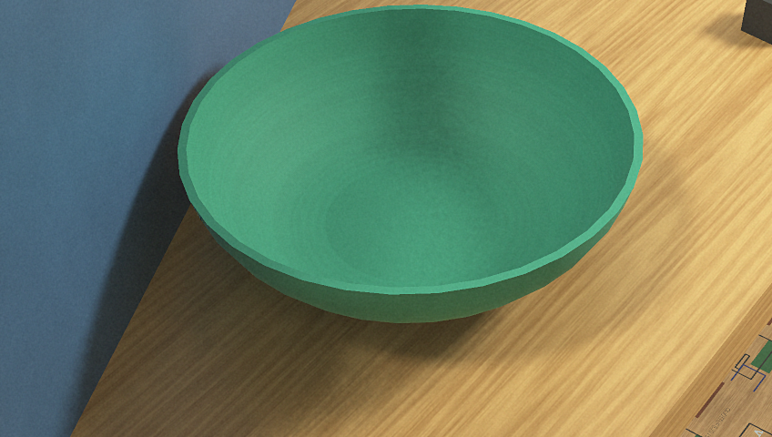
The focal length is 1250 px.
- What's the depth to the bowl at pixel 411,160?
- The range from the camera to the bowl at pixel 411,160 is 19 inches.
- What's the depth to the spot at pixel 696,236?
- The range from the camera to the spot at pixel 696,236 is 18 inches.
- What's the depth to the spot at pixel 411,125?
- The range from the camera to the spot at pixel 411,125 is 19 inches.
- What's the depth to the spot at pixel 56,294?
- The range from the camera to the spot at pixel 56,294 is 15 inches.
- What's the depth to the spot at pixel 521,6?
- The range from the camera to the spot at pixel 521,6 is 22 inches.
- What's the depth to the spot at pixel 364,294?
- The range from the camera to the spot at pixel 364,294 is 15 inches.
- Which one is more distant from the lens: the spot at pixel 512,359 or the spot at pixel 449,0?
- Of the spot at pixel 512,359 and the spot at pixel 449,0, the one with the larger depth is the spot at pixel 449,0.
